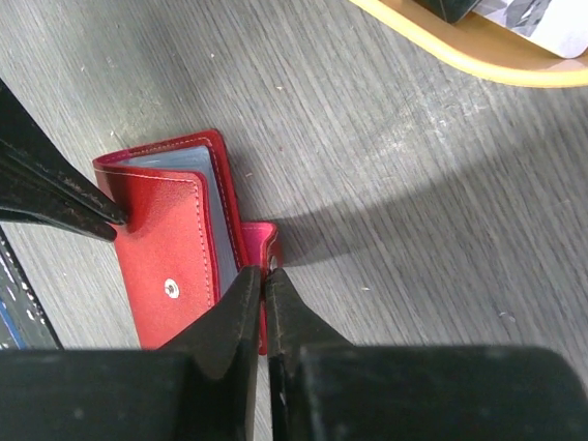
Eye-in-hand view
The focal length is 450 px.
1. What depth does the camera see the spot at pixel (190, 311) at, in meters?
I'd estimate 0.19 m.
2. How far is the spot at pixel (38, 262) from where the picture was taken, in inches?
Estimated at 12 in.
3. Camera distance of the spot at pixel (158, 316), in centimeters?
It's 20 cm away.
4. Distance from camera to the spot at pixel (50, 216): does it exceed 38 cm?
no
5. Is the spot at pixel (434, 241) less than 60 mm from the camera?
no
